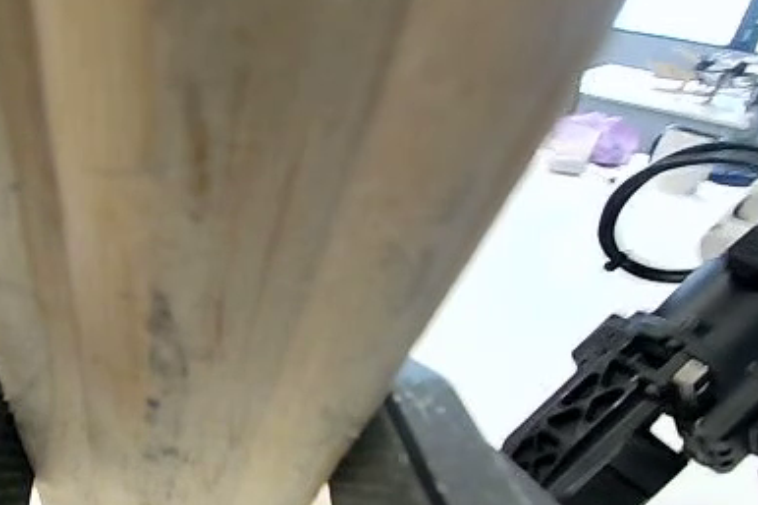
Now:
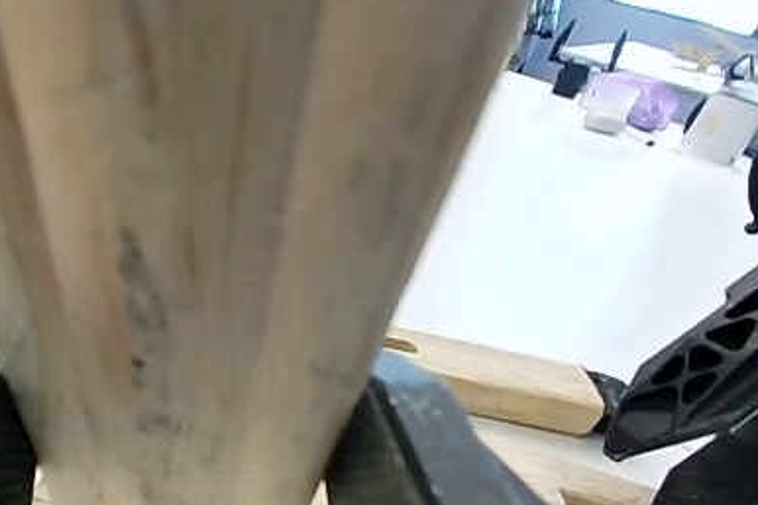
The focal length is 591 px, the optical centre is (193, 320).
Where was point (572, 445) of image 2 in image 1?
out of view
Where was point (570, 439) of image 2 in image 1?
out of view
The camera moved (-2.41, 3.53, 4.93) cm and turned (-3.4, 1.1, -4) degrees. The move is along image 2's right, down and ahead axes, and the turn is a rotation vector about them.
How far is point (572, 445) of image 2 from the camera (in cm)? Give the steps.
Same point in image 1: out of view, so can't triangulate
Estimated depth ≈ 26.4 cm
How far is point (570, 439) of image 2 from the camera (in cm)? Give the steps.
Same point in image 1: out of view, so can't triangulate
Estimated depth ≈ 26.7 cm
